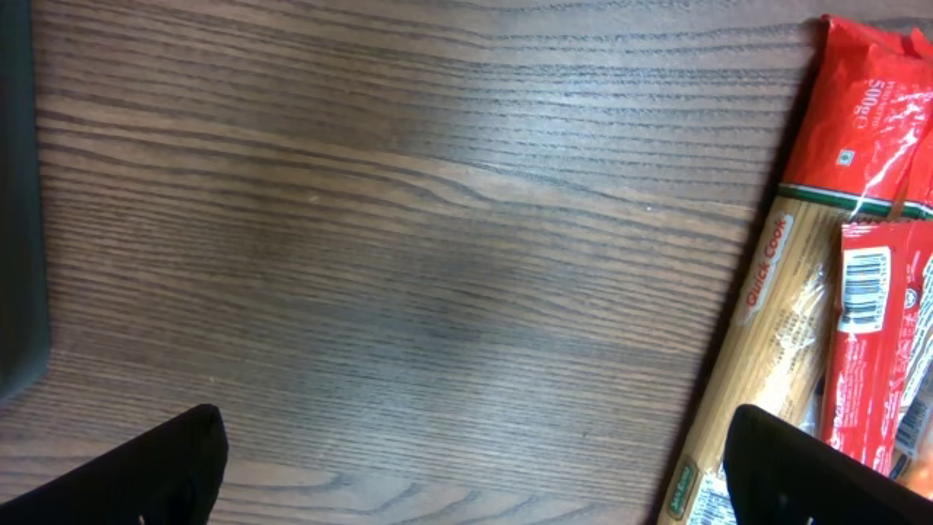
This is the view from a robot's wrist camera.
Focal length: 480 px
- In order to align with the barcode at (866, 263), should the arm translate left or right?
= right
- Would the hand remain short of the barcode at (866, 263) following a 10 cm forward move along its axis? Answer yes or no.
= No
